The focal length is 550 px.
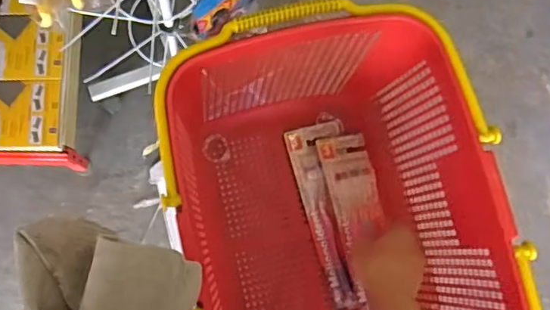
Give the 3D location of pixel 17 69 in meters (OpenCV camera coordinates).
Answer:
(-0.555, -0.186, 1.103)

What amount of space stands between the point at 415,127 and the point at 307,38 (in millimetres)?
216

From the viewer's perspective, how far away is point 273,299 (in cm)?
72.4

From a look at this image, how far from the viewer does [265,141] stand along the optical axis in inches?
29.37

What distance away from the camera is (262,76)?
4.063ft

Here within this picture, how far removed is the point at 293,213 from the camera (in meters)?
0.732

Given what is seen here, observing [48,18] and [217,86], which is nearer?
[48,18]

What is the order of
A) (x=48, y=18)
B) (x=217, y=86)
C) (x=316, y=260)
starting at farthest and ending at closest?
(x=217, y=86), (x=316, y=260), (x=48, y=18)

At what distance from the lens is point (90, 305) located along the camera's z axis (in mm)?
299

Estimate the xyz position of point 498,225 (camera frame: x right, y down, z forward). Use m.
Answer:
(0.193, 0.064, 0.550)

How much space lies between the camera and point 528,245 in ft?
1.806

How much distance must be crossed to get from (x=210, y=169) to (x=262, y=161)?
72 mm

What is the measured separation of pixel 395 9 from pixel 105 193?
36.94 inches

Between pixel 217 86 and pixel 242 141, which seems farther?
pixel 217 86

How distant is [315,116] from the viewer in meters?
0.757

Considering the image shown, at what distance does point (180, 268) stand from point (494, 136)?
0.356 m

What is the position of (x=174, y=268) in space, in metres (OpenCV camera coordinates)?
(-0.061, 0.068, 0.325)

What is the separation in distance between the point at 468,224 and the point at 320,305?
0.726 feet

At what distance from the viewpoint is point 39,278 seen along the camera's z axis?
30.2 centimetres

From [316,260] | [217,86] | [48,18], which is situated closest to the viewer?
[48,18]

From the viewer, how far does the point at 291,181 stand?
0.739 metres

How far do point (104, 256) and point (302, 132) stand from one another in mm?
470
